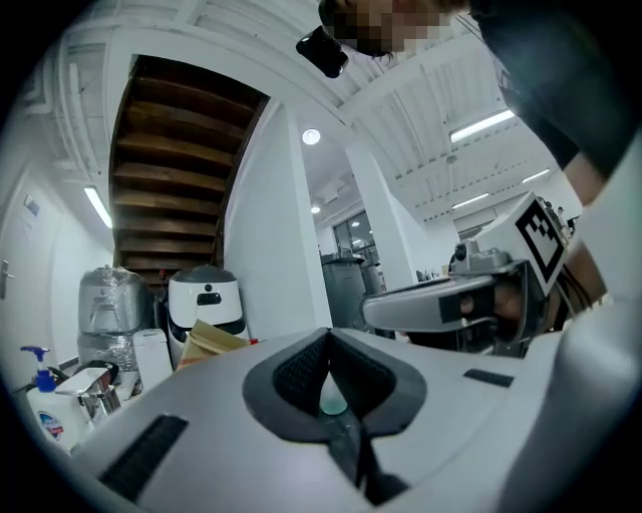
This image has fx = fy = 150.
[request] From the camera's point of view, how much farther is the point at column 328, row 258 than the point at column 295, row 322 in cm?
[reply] 23.4 cm
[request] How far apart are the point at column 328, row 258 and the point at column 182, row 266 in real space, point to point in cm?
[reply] 183.9 cm
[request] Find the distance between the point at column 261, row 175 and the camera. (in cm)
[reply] 108.6 cm
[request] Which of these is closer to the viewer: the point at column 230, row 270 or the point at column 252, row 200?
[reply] The point at column 252, row 200
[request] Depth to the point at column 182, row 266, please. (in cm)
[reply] 145.6 cm
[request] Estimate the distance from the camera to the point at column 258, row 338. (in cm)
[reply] 102.8 cm
